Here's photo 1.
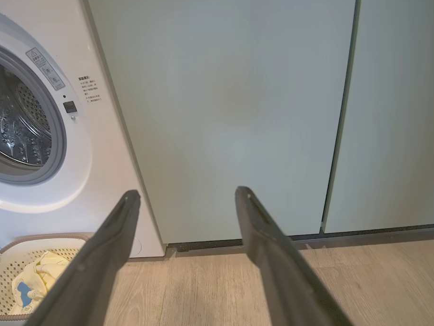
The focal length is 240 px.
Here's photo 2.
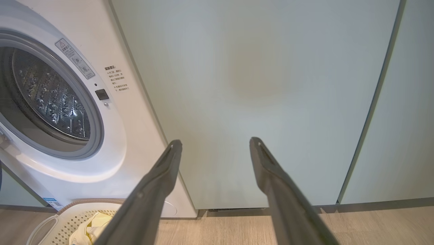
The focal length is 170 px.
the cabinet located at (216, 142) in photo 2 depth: 36.6 centimetres
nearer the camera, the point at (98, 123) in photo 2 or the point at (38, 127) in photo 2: The point at (98, 123) in photo 2
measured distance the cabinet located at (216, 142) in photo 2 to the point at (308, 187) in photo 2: 28.1 centimetres
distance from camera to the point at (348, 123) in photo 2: 32.1 centimetres
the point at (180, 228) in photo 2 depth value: 55.8 centimetres
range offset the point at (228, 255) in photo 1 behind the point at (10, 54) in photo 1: 29.9 centimetres
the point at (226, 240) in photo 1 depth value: 64.6 centimetres
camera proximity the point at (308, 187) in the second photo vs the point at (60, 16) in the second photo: The point at (60, 16) in the second photo
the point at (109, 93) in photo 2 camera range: 33.7 centimetres
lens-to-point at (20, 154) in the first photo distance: 53.2 centimetres
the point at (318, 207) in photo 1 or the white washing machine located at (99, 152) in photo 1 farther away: The point at (318, 207) in photo 1
